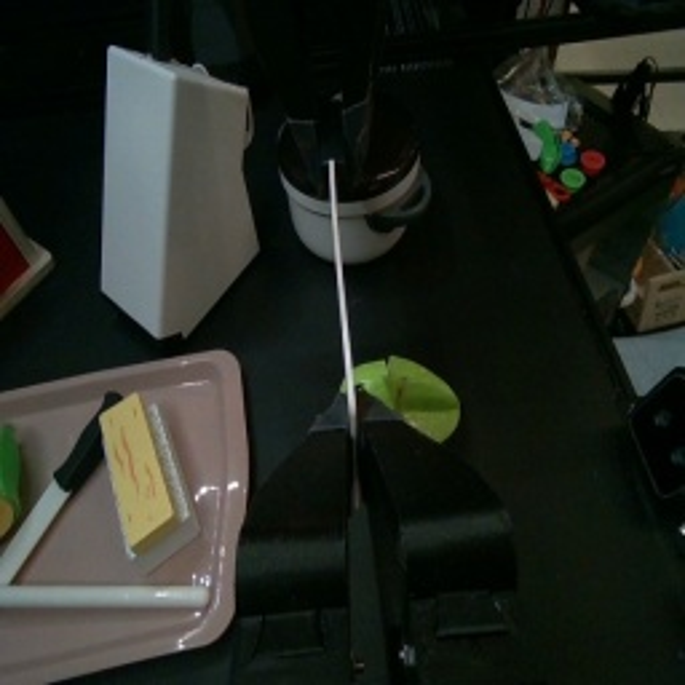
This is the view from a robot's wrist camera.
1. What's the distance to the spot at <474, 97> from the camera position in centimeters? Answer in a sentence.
The image puts the spot at <474, 97> at a depth of 48.5cm.
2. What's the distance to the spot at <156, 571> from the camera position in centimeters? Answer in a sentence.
The image puts the spot at <156, 571> at a depth of 26.1cm.
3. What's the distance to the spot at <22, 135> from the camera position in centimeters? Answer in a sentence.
The image puts the spot at <22, 135> at a depth of 53.4cm.
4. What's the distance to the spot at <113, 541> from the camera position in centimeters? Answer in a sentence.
The image puts the spot at <113, 541> at a depth of 27.3cm.
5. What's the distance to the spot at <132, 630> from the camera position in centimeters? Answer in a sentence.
The image puts the spot at <132, 630> at a depth of 24.7cm.
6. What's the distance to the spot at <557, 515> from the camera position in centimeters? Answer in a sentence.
The image puts the spot at <557, 515> at a depth of 26.0cm.
